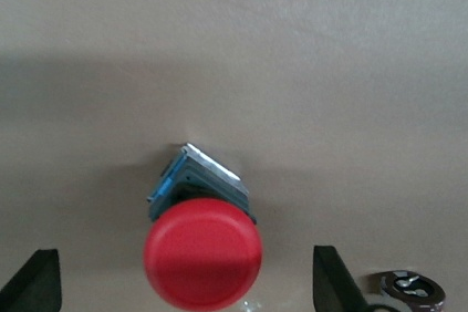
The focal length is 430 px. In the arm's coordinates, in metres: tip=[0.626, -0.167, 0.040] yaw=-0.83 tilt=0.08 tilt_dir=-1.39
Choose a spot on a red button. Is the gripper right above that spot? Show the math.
Red button: pixel (204, 245)
Going straight down, the gripper lands at: (189, 257)
Error right in the picture ~ 0.005 m
Error up in the picture ~ 0.019 m
Picture right, in the arm's axes = (cos(yaw), sin(yaw)) = (cos(-0.83), sin(-0.83)) = (0.675, -0.738)
Picture up, in the arm's axes = (-sin(yaw), cos(yaw)) = (0.738, 0.675)
Move = error right * picture right + error up * picture up = 0.005 * (0.675, -0.738) + 0.019 * (0.738, 0.675) = (0.017, 0.009) m
Target = tip + move = (0.626, -0.167) + (0.017, 0.009) = (0.643, -0.158) m
Distance to move = sqrt(0.017**2 + 0.009**2) = 0.019 m
Lined up (within 0.02 m)? 0.019 < 0.02, so yes
